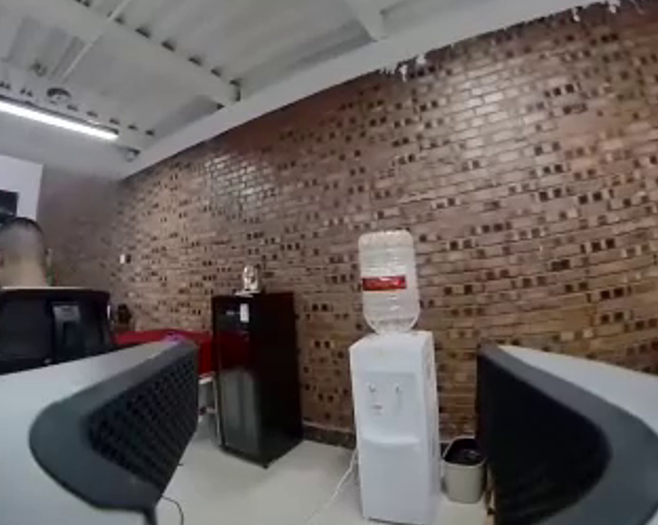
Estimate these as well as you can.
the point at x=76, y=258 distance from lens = 4.68 meters.
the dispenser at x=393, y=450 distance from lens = 1.28 meters.
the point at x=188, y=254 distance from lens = 2.93 meters.
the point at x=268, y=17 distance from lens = 1.81 meters.
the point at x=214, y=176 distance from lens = 2.74 meters.
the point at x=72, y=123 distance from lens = 2.20 meters.
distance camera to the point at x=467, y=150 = 1.64 meters.
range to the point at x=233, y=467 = 1.88 meters.
